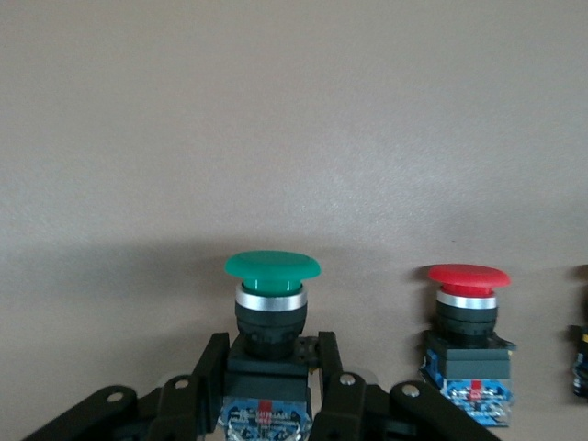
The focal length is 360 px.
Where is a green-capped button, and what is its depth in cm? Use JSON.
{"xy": [270, 273], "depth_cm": 13.4}
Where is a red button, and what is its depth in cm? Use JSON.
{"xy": [464, 280], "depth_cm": 17.2}
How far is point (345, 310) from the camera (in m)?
0.20
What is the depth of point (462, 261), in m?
0.20
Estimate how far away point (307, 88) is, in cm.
20.1
